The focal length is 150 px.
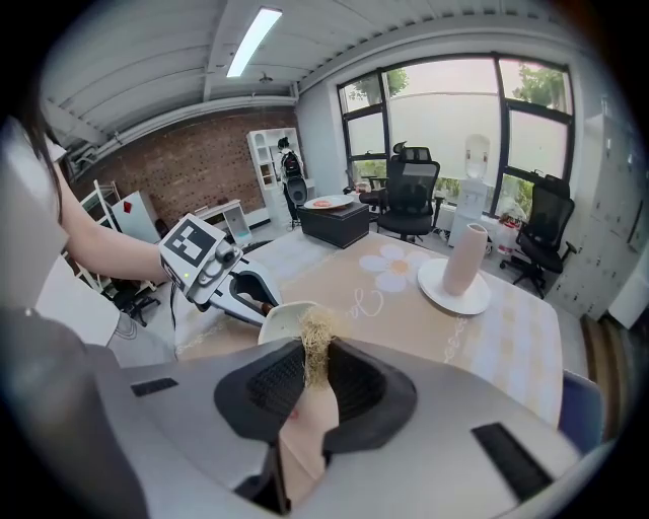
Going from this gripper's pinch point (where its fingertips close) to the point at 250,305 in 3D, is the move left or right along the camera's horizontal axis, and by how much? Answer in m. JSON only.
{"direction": "left", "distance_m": 0.093}

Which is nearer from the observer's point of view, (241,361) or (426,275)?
(241,361)

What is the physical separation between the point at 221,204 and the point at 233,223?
1.476ft

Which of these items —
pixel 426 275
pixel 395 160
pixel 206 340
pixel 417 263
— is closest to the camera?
pixel 206 340

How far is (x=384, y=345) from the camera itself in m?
0.196

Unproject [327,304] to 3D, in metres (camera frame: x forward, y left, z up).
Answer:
(0.275, -0.013, -0.077)

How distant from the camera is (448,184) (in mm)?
1700

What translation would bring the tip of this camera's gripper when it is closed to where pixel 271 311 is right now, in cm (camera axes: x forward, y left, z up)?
(9.1, 5.9, -1.4)

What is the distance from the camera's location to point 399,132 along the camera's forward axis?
1.741 m

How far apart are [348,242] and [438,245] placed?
1.881 meters

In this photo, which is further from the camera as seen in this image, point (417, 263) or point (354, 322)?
point (417, 263)

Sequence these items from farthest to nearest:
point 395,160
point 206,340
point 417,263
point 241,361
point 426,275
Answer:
point 395,160 > point 417,263 > point 426,275 > point 206,340 > point 241,361

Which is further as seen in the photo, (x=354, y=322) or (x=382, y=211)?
(x=382, y=211)

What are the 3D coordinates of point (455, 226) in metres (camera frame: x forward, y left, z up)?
(1.429, -1.594, 0.423)

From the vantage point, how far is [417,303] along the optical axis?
240 millimetres

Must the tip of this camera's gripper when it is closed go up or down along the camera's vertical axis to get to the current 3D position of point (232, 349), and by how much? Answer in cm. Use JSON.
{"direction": "down", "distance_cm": 9.5}

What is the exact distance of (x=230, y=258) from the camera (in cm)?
20.4

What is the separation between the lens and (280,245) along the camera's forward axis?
19.75 inches

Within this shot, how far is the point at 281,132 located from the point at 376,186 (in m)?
2.238

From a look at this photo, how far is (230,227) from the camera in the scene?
8.358 feet

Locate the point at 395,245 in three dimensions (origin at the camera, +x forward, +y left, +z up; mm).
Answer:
(398, -210, 46)

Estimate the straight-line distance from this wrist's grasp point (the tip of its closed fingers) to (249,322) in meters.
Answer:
0.139

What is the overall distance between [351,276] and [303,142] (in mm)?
3637

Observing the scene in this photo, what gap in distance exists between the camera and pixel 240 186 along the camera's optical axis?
2587 millimetres

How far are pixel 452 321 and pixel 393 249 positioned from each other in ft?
0.756

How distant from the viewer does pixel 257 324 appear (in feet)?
0.671

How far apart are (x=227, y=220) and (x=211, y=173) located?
923mm
